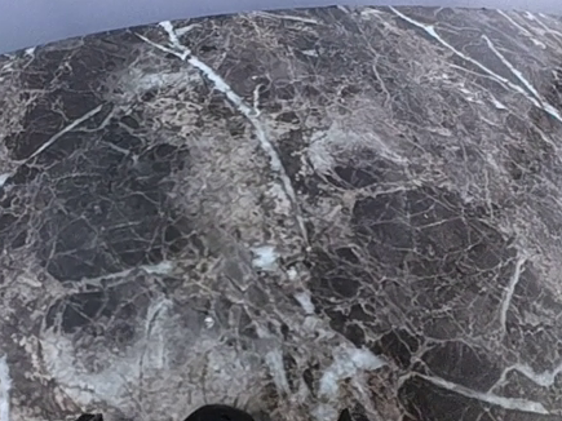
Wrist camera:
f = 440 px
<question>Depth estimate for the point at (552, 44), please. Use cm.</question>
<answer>29.8 cm</answer>
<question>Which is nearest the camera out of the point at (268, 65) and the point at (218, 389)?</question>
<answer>the point at (218, 389)</answer>
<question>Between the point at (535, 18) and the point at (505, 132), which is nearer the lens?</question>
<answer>the point at (505, 132)</answer>
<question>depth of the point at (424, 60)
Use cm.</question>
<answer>24.0 cm</answer>
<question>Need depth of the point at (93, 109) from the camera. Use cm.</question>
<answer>18.2 cm</answer>
